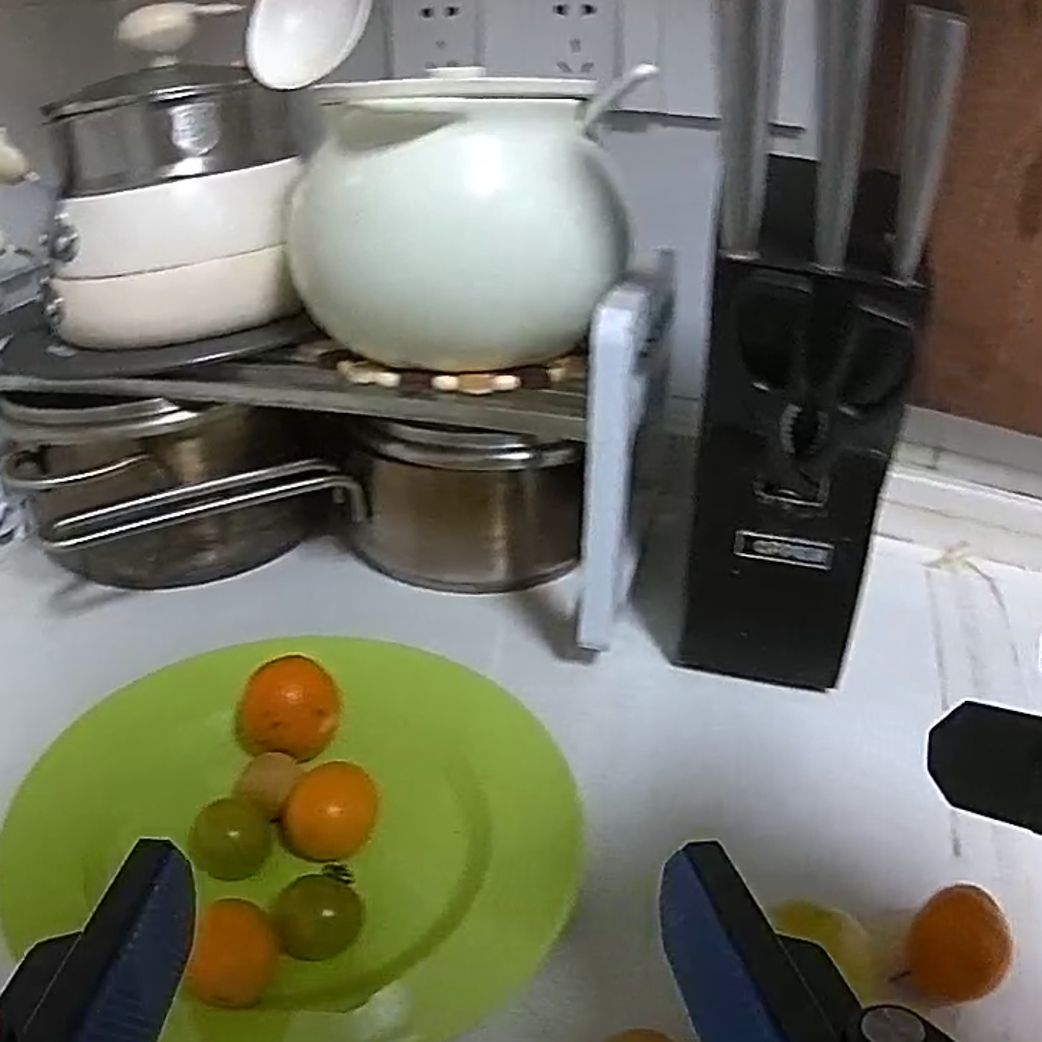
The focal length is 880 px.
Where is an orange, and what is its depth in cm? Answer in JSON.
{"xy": [290, 707], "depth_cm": 34.2}
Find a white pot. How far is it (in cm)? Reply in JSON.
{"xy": [456, 221], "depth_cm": 31.5}
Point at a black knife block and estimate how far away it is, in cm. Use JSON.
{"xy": [807, 351], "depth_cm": 29.4}
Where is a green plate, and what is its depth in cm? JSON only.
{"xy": [465, 869], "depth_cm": 30.7}
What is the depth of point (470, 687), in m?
0.37
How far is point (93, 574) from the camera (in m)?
0.48
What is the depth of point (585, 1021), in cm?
25.9
